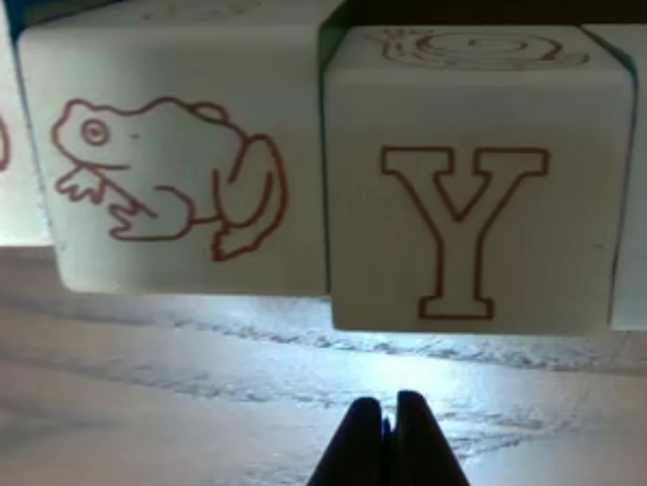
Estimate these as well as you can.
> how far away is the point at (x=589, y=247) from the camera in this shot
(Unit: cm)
7.0 centimeters
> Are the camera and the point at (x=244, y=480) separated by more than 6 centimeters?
yes
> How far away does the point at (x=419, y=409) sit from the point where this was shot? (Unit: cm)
8.8 centimeters
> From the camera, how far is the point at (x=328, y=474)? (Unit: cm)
7.5 centimeters
